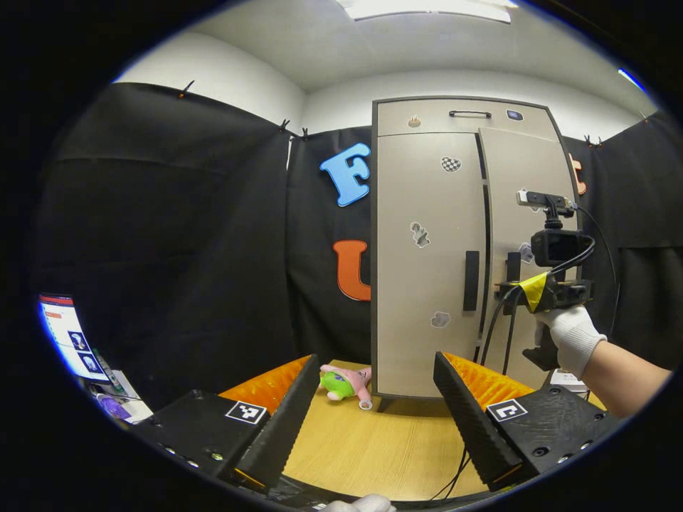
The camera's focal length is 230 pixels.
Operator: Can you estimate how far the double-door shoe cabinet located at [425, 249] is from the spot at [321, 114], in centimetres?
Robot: That's roughly 150 centimetres.
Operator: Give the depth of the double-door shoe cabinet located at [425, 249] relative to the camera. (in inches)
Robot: That's 19 inches.
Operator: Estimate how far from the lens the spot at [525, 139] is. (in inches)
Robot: Looks like 14 inches.
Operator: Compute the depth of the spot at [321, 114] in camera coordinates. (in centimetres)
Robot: I'd estimate 137 centimetres.
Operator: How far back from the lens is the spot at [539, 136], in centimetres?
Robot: I'd estimate 34 centimetres.
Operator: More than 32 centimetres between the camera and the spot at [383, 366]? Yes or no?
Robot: yes
